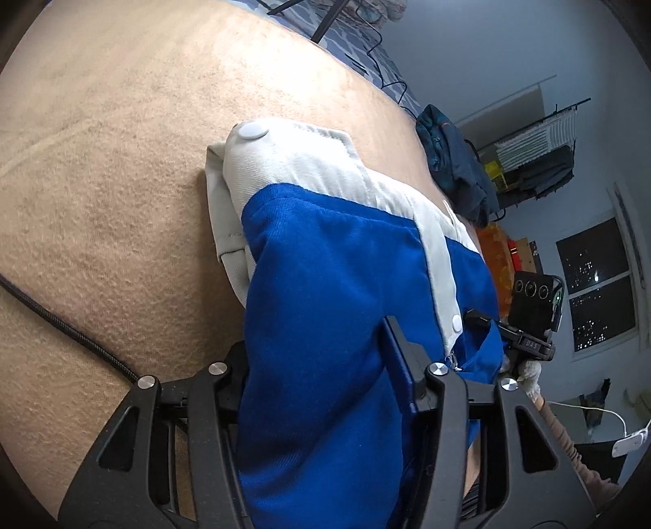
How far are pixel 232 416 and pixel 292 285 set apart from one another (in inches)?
1.93

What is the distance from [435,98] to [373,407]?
229.2 cm

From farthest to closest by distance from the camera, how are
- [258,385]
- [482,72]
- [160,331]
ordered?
[482,72] → [160,331] → [258,385]

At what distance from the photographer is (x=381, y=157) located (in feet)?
0.98

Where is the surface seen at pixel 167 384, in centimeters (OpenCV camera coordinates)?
(-5.5, 4.4, 6.5)

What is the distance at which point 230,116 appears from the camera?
0.15m

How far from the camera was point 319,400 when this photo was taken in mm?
79

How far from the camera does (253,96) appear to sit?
0.17m

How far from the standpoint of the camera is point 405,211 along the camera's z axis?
157 millimetres

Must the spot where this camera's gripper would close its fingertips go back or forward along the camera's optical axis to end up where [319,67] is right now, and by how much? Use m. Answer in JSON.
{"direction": "forward", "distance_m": 0.147}

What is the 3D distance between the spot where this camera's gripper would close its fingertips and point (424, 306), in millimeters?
61

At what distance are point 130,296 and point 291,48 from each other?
13.56 inches

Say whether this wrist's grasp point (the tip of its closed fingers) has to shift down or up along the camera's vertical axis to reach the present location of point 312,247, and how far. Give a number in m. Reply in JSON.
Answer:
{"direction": "up", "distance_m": 0.039}

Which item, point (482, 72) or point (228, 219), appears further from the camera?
point (482, 72)

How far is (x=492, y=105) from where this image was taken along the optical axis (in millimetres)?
1602

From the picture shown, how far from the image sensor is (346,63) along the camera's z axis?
414 mm

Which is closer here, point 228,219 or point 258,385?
point 258,385

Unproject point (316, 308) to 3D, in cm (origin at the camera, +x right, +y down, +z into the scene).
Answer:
(-0.3, 1.8, 8.7)

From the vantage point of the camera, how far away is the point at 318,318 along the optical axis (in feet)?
0.28

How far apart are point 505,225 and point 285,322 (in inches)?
148.27

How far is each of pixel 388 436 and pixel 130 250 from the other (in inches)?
5.85

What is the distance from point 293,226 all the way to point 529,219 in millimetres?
3805

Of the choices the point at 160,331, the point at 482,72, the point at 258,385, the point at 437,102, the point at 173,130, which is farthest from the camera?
the point at 437,102

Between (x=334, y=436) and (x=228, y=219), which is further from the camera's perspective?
(x=228, y=219)

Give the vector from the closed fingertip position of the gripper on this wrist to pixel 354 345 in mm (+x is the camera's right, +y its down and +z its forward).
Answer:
(11, 0, -36)

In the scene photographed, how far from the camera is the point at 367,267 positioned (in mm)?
117

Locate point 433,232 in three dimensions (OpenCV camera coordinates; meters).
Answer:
(0.079, -0.019, 0.171)
